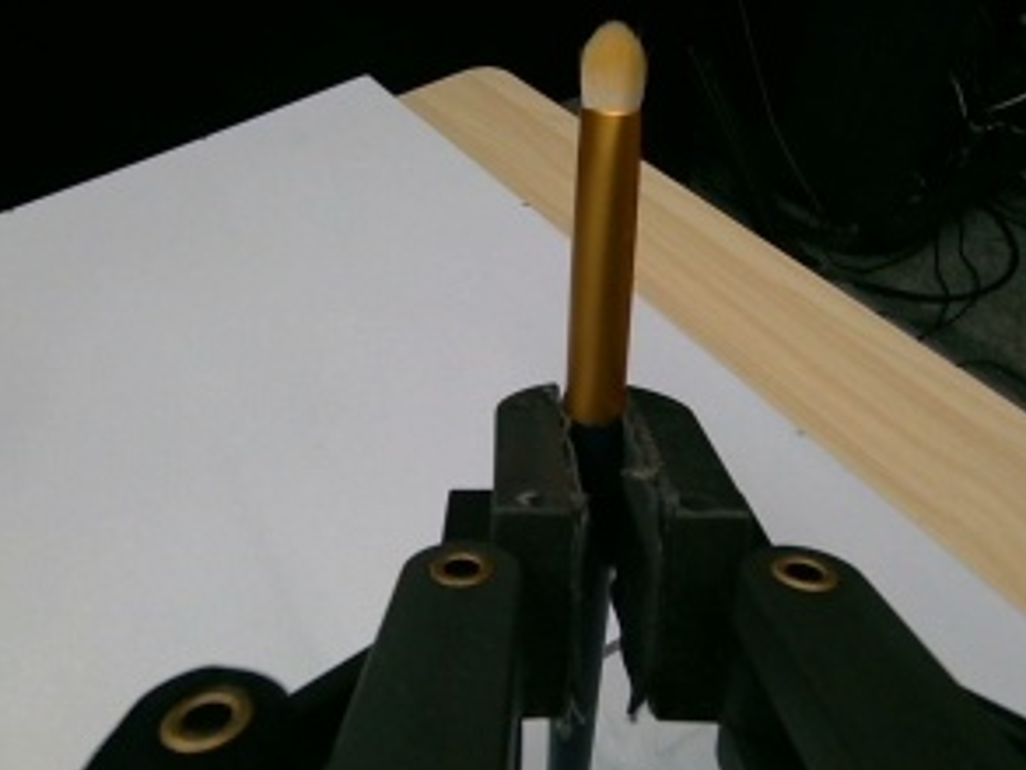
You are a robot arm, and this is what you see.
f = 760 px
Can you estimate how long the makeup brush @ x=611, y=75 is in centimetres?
4.6 centimeters.
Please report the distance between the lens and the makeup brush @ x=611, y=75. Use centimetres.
8.3 centimeters.
